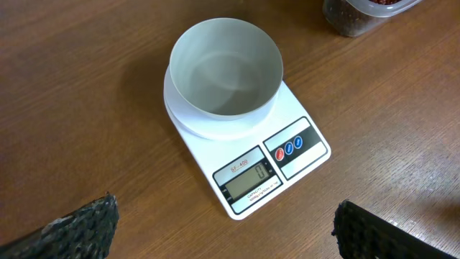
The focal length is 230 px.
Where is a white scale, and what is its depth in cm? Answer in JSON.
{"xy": [257, 151], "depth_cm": 28.5}
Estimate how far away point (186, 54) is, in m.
0.271
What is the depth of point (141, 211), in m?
0.276
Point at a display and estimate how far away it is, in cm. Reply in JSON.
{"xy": [253, 176], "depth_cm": 27.8}
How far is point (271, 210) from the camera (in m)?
0.285
